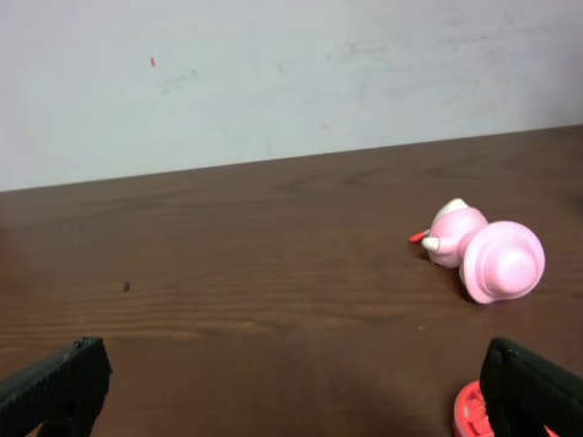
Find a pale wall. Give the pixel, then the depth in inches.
(261, 73), 21.7 inches

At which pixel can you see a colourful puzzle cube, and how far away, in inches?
colourful puzzle cube not visible

